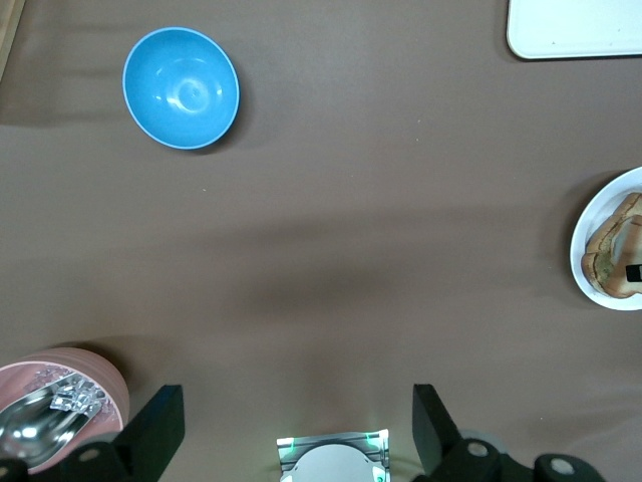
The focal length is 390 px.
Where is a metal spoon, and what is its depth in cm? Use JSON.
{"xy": [36, 431], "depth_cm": 56.8}
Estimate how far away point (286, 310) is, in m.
0.600
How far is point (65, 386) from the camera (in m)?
0.589
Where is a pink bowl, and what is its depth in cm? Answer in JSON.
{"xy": [18, 376], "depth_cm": 56.9}
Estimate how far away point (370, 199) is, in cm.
55.9
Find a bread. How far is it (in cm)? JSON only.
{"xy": [614, 246], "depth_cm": 55.6}
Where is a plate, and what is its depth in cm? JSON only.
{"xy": [607, 200], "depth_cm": 56.1}
